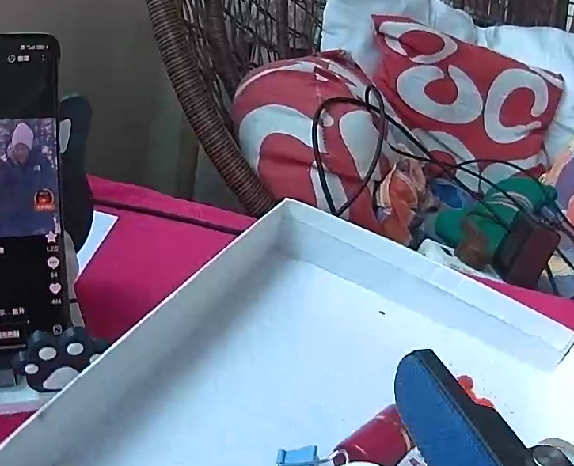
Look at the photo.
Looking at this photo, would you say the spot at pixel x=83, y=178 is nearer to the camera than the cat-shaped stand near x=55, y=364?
no
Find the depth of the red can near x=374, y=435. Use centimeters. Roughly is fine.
22cm
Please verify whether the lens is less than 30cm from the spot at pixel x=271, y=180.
no
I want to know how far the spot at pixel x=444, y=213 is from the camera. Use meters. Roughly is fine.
0.56m
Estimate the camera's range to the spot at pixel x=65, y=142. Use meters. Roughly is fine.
0.23m
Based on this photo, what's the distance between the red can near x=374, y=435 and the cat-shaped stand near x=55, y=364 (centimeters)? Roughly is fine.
15cm
